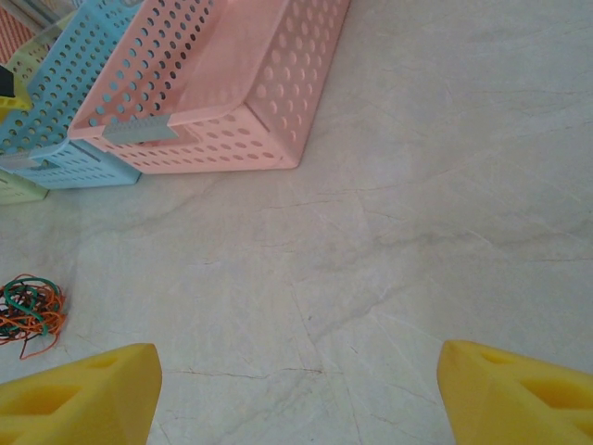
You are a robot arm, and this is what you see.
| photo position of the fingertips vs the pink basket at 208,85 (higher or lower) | Lower |
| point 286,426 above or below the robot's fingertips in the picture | Below |
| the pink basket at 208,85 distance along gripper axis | 35 centimetres |
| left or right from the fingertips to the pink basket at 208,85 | Left |
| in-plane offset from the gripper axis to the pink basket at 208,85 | 9 centimetres left, then 3 centimetres up |
